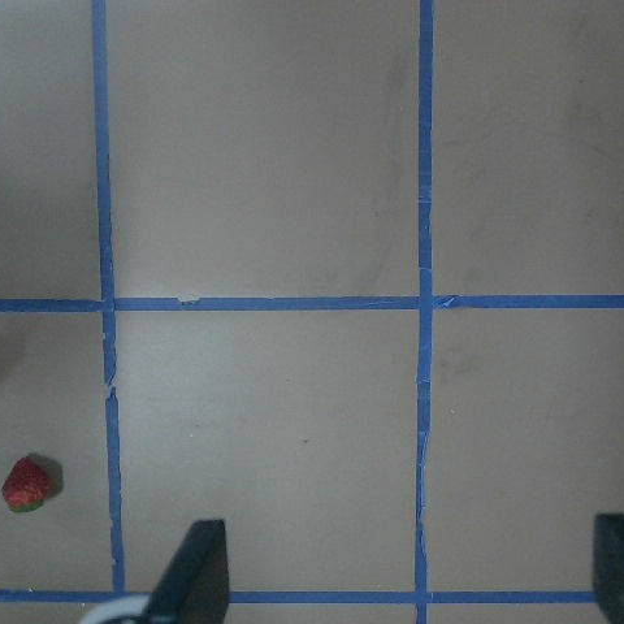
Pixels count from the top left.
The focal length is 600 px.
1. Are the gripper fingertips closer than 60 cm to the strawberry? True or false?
true
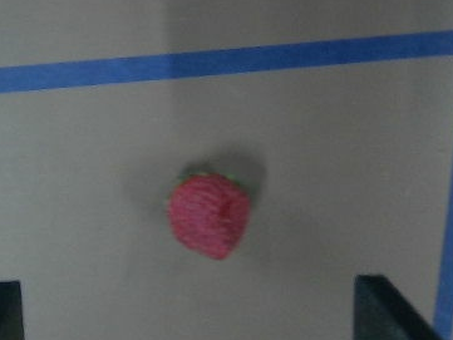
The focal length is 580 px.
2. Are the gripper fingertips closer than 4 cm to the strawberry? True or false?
false
